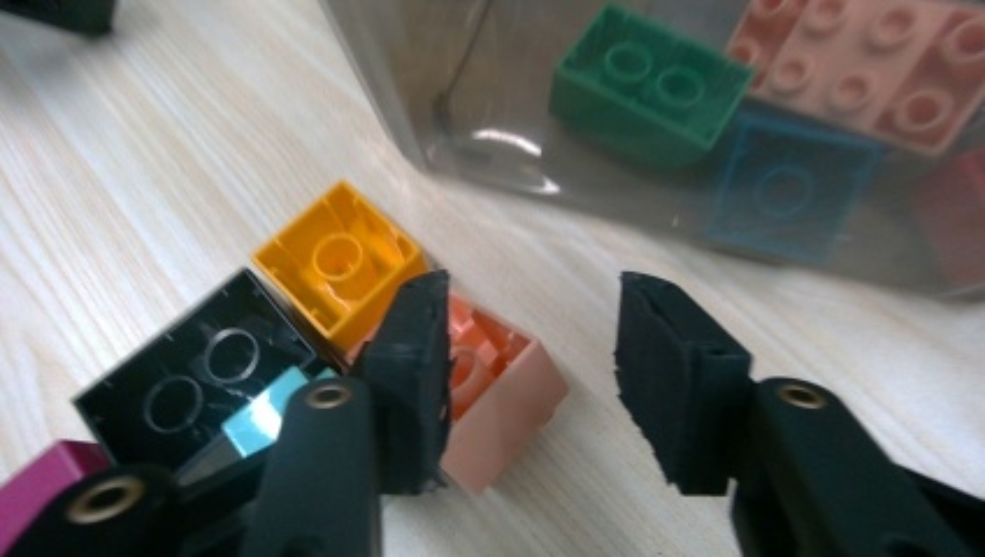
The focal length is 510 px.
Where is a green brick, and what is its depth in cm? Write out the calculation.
Location: (651, 80)
Edges: (567, 53), (723, 131)
Span in the image = sqrt((723 - 567)^2 + (131 - 53)^2) = 174 px
Physical span ≈ 4.8 cm
Depth = focal length * physical span / span in the image = 510 * 4.8 / 174 = 14.1 cm
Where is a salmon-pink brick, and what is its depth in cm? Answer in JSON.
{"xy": [500, 393], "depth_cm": 10.3}
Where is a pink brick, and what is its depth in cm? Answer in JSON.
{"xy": [865, 63], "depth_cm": 13.0}
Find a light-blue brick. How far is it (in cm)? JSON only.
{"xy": [261, 416], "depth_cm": 10.4}
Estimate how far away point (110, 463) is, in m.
0.11
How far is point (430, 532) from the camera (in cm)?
12.4
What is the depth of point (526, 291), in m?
0.15
